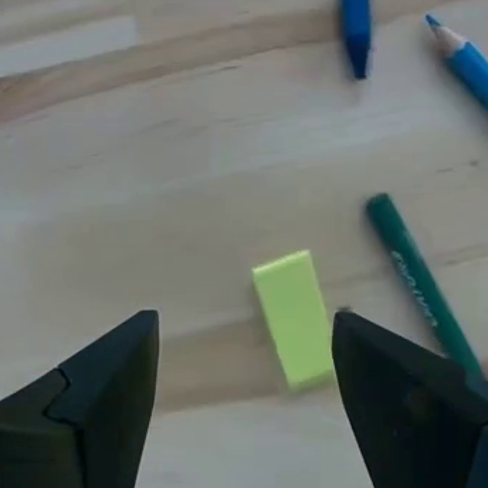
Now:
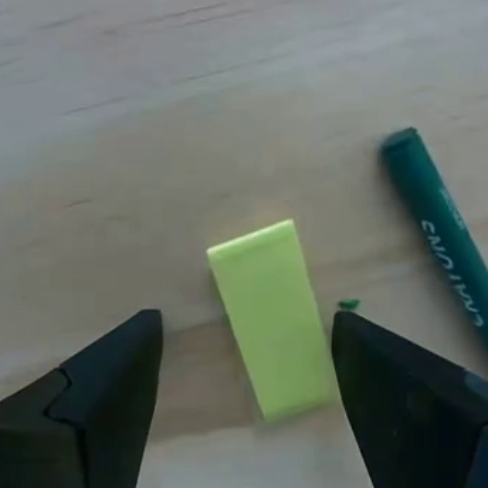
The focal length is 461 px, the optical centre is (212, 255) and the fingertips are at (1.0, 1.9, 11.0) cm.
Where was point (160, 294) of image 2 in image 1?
[215, 299]
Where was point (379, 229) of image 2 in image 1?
[364, 257]
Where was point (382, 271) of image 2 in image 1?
[366, 286]
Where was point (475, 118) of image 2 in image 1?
[426, 187]
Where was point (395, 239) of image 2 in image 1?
[374, 264]
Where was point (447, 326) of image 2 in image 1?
[412, 326]
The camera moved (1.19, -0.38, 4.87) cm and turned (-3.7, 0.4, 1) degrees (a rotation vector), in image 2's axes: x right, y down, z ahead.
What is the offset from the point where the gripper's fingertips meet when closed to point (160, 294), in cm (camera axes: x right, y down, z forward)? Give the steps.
Match in image 1: (215, 299)
Lens distortion: small
Corrected for the turn = (215, 299) rotated by (3.7, -0.4, -1) degrees = (212, 269)
Parallax in x = 212 − 160 = 52 px
Pixels from centre = 212 − 212 = 0 px
Depth = (focal length × move right − pixels from centre × move ahead) / parallax = (461 × 1.19 − 0 × 4.87) / 52 = (548.59 − 0) / 52 = 548.59 / 52 = 10.5 cm
Right of the camera = (x − centre x) × depth / focal length = (160 − 212) × 10.5 / 461 = -1.2 cm
Down from the camera = (y − centre y) × depth / focal length = (294 − 255) × 10.5 / 461 = 0.9 cm
From the fingertips = (right, down, depth) − fingertips = (-1.2, 0.9, 10.5) − (1.0, 1.9, 11.0) = (-2.2, -1.0, -0.5) cm
Between the fingers? maybe
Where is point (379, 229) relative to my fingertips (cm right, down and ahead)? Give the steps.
Match in image 1: (364, 257)
Lens distortion: small, but the point shifts too little to triangulate reliably
Estimated depth ≈ 9.9 cm
Right of the camera = (x − centre x) × depth / focal length = (379 − 212) × 9.9 / 461 = 3.6 cm
Down from the camera = (y − centre y) × depth / focal length = (229 − 255) × 9.9 / 461 = -0.6 cm
From the fingertips = (right, down, depth) − fingertips = (3.6, -0.6, 9.9) − (1.0, 1.9, 11.0) = (2.6, -2.5, -1.1) cm
Between the fingers? no
